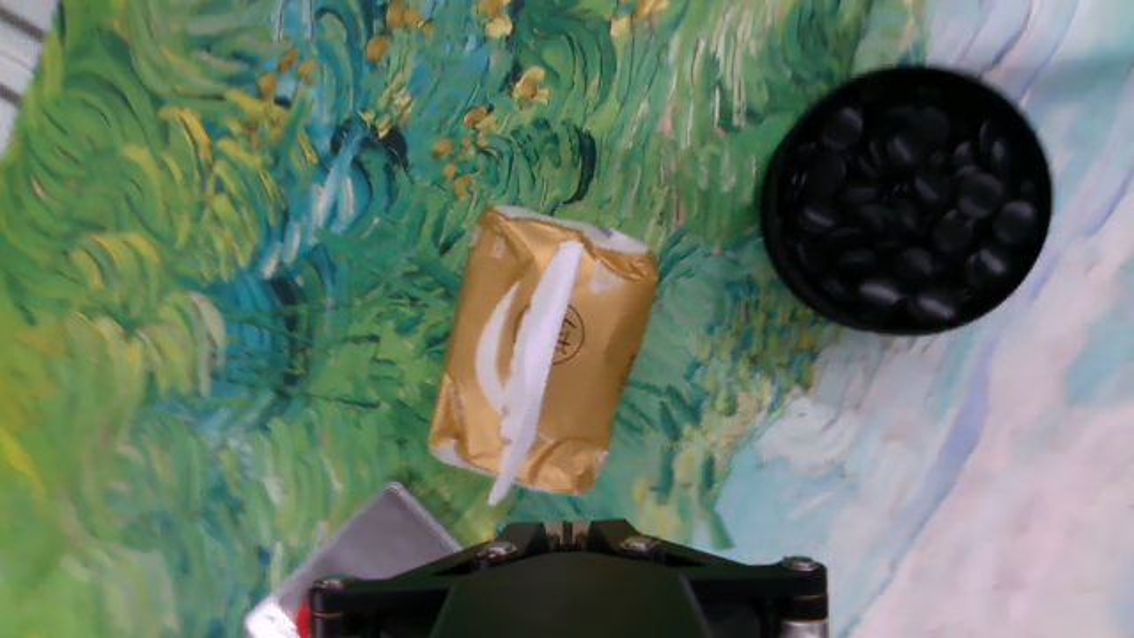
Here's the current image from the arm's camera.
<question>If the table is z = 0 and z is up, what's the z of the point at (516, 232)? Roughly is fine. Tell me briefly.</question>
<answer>It's 5 centimetres up.</answer>
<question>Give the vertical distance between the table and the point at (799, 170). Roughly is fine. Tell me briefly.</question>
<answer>It's 4 centimetres up.</answer>
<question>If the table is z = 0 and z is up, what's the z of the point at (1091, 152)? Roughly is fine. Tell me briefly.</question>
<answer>It's 0 centimetres up.</answer>
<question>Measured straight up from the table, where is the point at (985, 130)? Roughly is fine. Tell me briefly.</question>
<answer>Its height is 4 centimetres.</answer>
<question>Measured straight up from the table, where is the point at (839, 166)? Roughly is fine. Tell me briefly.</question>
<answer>Its height is 4 centimetres.</answer>
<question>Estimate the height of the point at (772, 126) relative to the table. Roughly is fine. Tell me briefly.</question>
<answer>Its height is 0 centimetres.</answer>
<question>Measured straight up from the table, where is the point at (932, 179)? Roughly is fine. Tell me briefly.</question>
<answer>Its height is 4 centimetres.</answer>
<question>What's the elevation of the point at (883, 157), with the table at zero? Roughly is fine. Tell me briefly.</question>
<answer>Its height is 4 centimetres.</answer>
